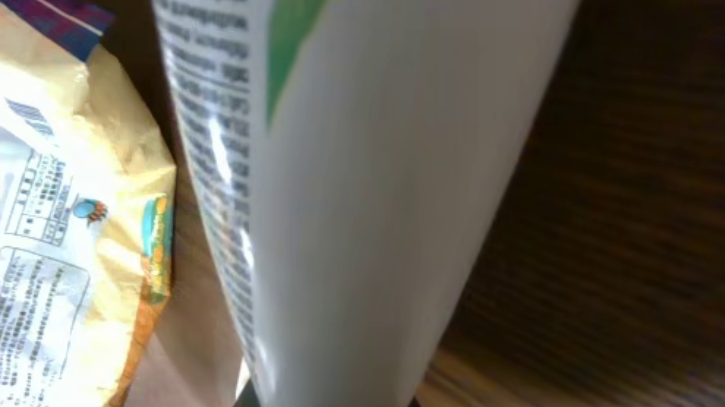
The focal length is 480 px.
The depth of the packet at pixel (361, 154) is 5.1 centimeters.
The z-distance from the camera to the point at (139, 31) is 14.3 centimeters.
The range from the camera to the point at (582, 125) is 7.1 centimeters.
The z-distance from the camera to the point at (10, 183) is 15.4 centimeters.
